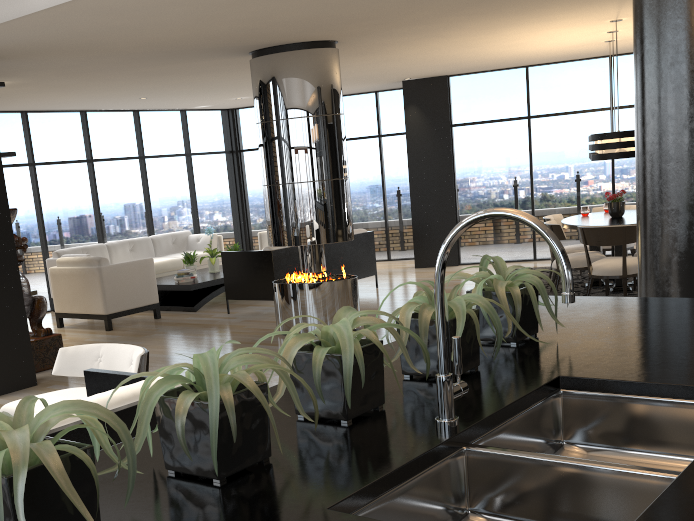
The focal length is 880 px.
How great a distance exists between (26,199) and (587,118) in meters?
7.81

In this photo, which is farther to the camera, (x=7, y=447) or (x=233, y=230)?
(x=233, y=230)

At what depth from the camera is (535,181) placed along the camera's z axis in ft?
42.6

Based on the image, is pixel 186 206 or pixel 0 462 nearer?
pixel 0 462

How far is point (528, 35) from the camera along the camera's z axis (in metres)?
9.50

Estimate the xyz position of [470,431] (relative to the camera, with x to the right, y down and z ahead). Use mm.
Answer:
(240, 332, 1706)

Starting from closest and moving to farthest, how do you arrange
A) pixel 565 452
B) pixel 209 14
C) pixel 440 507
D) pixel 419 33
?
pixel 440 507 < pixel 565 452 < pixel 209 14 < pixel 419 33

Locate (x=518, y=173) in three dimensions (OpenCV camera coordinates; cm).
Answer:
(245, -123, 1302)

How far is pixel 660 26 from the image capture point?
3.79 meters

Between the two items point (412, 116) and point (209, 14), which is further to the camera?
point (412, 116)

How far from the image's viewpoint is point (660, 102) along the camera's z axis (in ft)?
12.5

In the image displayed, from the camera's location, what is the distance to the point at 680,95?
3767 millimetres

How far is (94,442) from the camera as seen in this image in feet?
4.75

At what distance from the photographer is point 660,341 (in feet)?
7.59

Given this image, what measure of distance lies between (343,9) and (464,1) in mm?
952

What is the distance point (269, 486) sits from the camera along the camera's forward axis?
1456 mm

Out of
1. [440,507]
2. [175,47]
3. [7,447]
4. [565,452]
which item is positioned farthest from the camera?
[175,47]

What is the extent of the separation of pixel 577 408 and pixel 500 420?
307 mm

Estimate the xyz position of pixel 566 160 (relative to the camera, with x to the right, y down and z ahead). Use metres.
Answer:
(3.09, -1.39, 12.83)

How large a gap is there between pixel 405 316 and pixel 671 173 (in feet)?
7.17

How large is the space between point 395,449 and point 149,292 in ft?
30.3

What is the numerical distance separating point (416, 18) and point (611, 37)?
12.3ft

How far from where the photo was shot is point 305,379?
1.83 m
